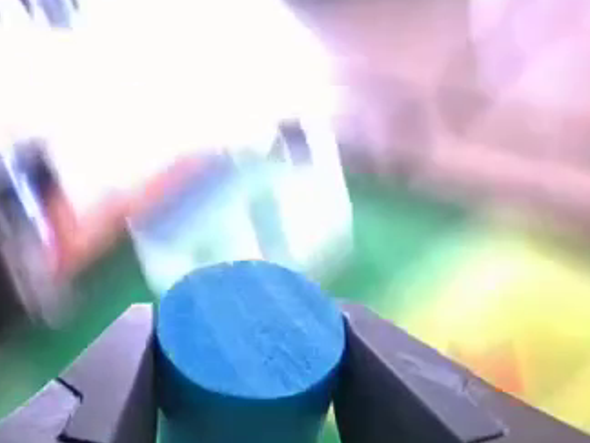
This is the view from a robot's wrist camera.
(1) pixel (525,343) or the blue block at (241,389) nearer to camera
Solution: The blue block at (241,389).
(2) pixel (343,234) or pixel (208,296) nearer to camera
Solution: Pixel (208,296).
(3) pixel (188,358) or pixel (543,374) nearer to camera
Solution: Pixel (188,358).
(4) Roughly how far is pixel (208,296) from the blue block at (241,389) in the actual scene?
Solution: ~0.018 m.
(5) Estimate how far from the lens pixel (483,391) is.
Solution: ~0.075 m.
(6) Checking: how far is pixel (365,442) from my camera right now?
Solution: ~0.089 m.
